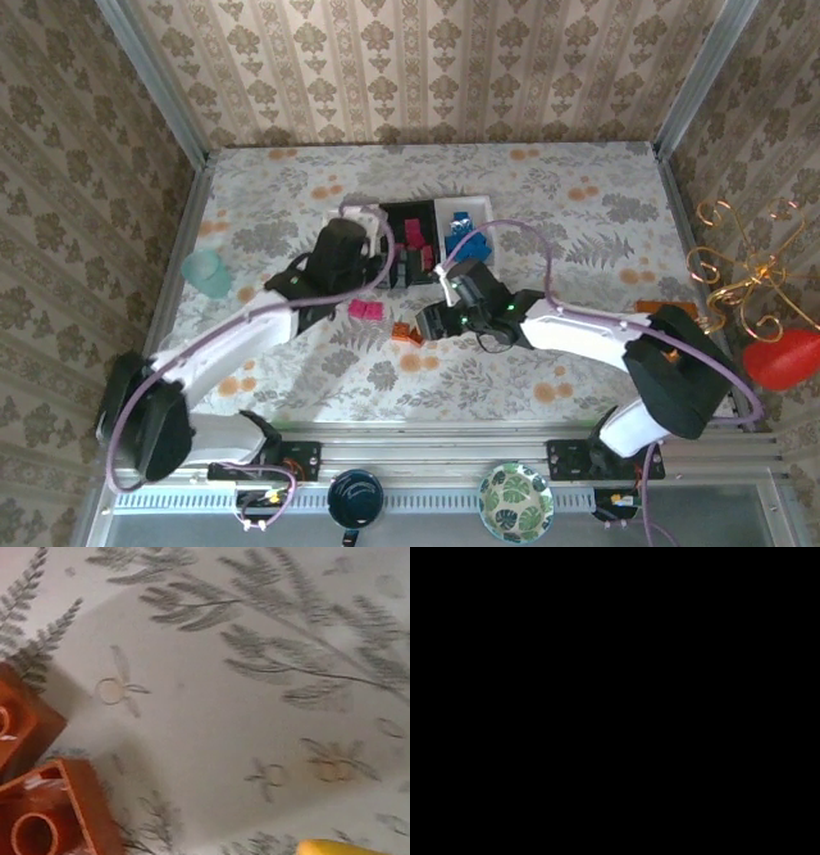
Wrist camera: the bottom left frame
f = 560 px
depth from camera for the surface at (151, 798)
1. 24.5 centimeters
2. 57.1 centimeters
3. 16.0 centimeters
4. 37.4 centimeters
3
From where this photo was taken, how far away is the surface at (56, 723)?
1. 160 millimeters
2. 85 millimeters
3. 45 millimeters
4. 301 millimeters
1
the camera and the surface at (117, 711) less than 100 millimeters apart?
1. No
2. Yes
1
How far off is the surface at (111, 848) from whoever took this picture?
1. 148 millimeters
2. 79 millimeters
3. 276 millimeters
1
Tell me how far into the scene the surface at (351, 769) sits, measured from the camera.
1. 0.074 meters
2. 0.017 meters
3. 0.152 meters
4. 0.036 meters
3
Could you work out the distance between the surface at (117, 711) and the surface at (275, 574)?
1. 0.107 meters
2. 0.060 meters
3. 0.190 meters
2
